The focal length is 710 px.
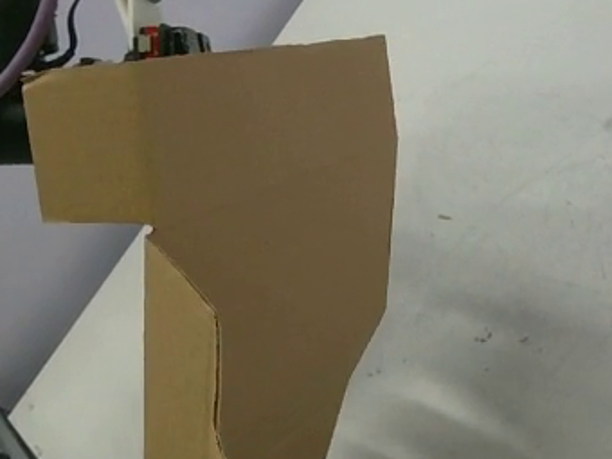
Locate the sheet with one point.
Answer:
[251,180]

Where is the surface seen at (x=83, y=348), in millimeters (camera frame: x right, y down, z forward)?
(-202, 108, 631)

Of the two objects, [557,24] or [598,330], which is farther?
[557,24]

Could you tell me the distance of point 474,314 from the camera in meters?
0.426

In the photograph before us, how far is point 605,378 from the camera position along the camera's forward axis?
14.57 inches

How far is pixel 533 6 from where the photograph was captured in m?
0.511

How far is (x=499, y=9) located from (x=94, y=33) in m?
0.429

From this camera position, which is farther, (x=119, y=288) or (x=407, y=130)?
(x=119, y=288)

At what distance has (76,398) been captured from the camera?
1.977 ft

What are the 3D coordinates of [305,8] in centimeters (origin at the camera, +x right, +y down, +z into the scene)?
(-0.2, -21.3, 67.7)

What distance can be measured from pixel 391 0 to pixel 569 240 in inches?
11.26

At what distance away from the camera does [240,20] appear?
80.4cm

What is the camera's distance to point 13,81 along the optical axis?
0.364 meters

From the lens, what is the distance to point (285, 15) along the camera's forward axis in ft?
2.669

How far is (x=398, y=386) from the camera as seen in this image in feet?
1.415

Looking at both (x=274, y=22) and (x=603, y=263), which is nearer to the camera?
(x=603, y=263)

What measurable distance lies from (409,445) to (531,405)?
70 millimetres

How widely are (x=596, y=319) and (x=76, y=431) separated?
1.352 feet
